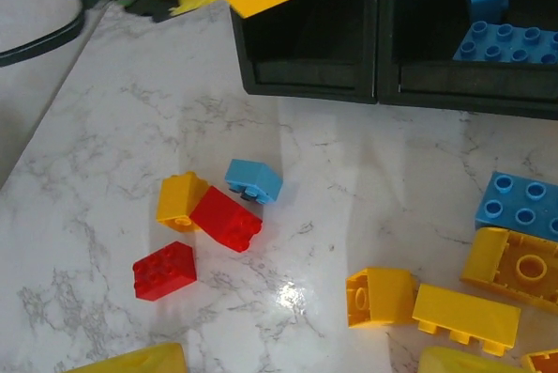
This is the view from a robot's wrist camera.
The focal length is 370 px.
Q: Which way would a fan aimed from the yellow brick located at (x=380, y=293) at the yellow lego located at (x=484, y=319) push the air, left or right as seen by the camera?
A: Right.
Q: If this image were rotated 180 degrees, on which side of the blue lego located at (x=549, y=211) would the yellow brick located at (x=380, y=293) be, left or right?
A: Right.
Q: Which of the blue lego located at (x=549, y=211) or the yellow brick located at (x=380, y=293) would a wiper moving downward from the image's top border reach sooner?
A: The blue lego.
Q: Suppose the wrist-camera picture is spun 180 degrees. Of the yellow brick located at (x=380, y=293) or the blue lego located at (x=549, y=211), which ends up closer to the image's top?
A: The yellow brick.
